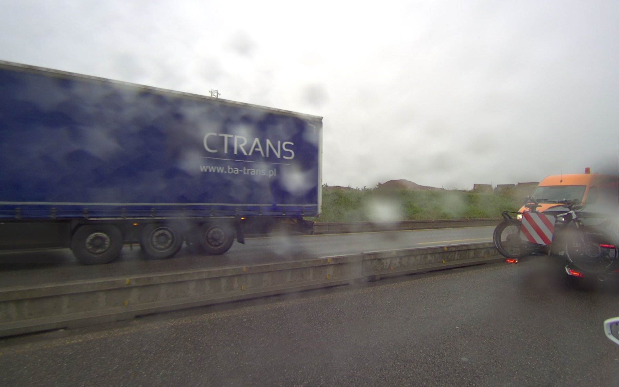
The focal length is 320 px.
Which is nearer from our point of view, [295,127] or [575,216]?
[575,216]

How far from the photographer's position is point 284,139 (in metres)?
9.27

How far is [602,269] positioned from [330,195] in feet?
22.0

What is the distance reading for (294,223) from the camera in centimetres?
947

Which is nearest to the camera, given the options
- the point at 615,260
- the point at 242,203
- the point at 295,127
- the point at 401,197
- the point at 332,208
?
the point at 615,260

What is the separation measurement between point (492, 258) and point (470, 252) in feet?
1.19

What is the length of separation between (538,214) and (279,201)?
20.3ft

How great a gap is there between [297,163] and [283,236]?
2.14m

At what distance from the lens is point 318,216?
33.4 feet

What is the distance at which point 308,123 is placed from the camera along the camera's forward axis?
381 inches

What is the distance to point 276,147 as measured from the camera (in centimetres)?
921

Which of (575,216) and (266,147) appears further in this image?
(266,147)

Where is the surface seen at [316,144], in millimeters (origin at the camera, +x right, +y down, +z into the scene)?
(136, -1527, 9857)

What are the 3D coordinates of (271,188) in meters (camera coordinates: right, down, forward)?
(-1.17, -0.21, 9.19)

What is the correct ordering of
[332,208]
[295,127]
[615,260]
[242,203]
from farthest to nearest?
1. [332,208]
2. [295,127]
3. [242,203]
4. [615,260]

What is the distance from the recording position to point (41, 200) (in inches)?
258

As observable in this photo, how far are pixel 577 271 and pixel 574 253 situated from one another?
0.82 feet

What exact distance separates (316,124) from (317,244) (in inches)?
141

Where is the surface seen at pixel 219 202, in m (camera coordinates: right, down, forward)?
(-2.45, 0.18, 8.38)

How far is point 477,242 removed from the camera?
18.7ft

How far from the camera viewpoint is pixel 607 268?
4954 millimetres

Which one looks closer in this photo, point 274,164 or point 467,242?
point 467,242

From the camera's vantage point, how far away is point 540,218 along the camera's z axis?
518 cm
